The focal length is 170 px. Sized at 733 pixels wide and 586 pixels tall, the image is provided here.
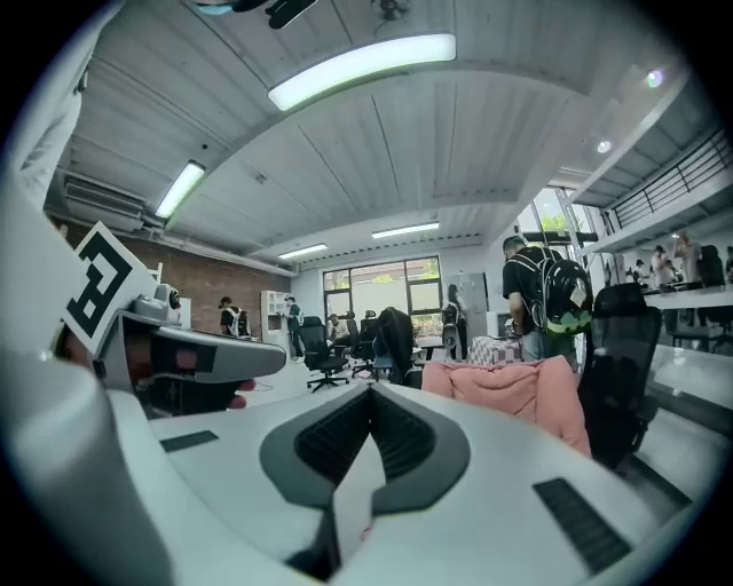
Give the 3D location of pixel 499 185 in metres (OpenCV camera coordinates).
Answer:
(2.065, -1.778, 2.069)

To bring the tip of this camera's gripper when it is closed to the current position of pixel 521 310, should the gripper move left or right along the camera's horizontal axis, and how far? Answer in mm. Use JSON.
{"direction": "right", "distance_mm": 1018}

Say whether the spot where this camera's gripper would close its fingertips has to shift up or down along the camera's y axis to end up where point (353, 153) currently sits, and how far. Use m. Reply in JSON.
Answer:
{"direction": "up", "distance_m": 1.709}

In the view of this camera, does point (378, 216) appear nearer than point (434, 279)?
Yes

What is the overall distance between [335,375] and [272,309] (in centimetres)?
252.0

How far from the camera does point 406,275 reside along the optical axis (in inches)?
176.09

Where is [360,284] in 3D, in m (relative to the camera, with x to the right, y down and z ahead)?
(-0.247, -0.377, 4.713)

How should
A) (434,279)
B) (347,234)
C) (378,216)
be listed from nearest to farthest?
(378,216)
(347,234)
(434,279)

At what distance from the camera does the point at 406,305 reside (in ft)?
14.633

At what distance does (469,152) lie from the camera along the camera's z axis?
1.554 m

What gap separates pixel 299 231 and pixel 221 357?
11.609ft

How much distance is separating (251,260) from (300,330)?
2452mm

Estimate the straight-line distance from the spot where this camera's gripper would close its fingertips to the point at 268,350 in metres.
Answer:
0.073

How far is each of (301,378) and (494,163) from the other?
445.8 cm

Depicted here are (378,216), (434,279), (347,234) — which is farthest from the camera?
(434,279)

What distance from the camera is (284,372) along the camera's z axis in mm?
3123

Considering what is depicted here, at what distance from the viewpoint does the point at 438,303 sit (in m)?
4.318

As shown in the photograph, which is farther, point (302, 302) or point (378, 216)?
point (302, 302)

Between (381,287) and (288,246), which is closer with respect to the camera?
(288,246)

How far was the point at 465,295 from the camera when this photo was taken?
3.616m

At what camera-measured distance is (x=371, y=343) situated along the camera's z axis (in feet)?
9.170

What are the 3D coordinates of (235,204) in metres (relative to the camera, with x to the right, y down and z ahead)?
(-2.078, -1.462, 2.102)

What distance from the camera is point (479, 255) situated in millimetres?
3873

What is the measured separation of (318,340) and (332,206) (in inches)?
86.15

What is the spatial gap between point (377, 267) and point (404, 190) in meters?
2.433

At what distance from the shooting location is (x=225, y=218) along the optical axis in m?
2.343

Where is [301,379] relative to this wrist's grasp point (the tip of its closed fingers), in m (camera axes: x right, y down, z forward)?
(-1.174, 1.371, 2.658)
